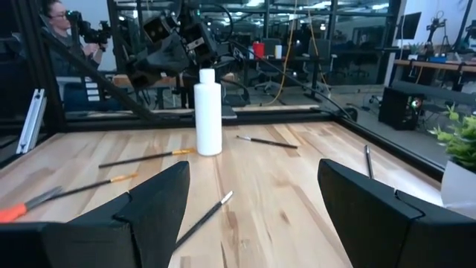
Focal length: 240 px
Sweeping a vertical line from the image's left edge toward its right, would it reach the bottle at (207, 89) before the potted plant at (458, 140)? yes
Would pushing the bottle at (207, 89) to the left, as seen from the camera, move it toward the potted plant? no
In pixel coordinates with the origin at the top-left and y increasing downward, which has the smaller y value: the bottle at (207, 89) or the potted plant? the bottle
If the camera moved only as far as the bottle at (207, 89) is away, would it still fall short of the potted plant? no
